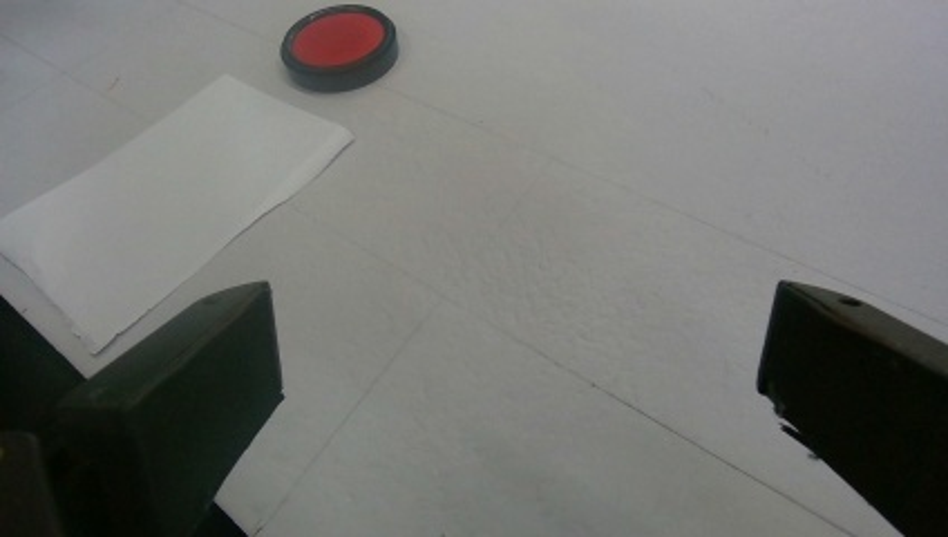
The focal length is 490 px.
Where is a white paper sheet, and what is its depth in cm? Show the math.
Location: (110, 240)
Opposite edges: (42, 292), (279, 101)
Apparent size = sqrt((279 - 42)^2 + (292 - 101)^2) = 304 px
Actual size: about 14.8 cm
Depth = focal length * actual size / apparent size = 490 * 14.8 / 304 = 23.9 cm
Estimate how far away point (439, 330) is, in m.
0.196
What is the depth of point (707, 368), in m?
0.179
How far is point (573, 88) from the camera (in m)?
0.268
